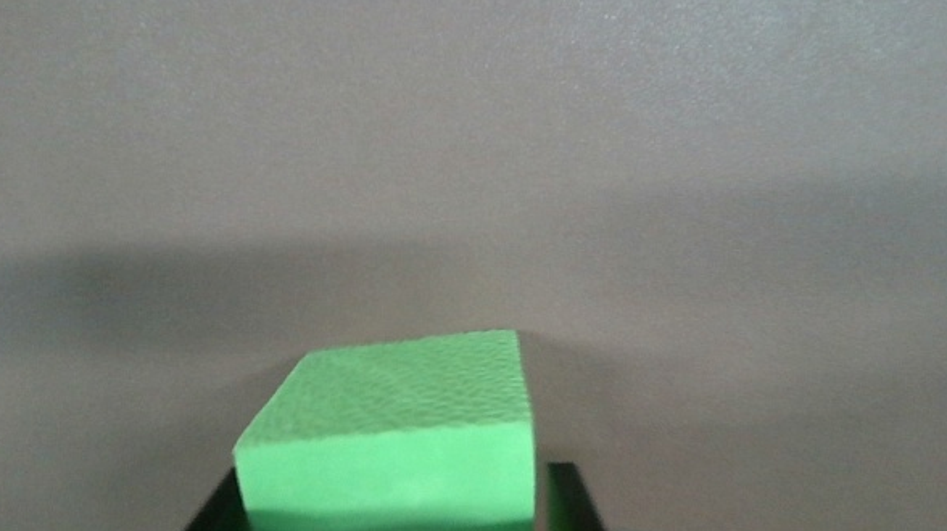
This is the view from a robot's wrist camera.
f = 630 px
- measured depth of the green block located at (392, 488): 120 mm
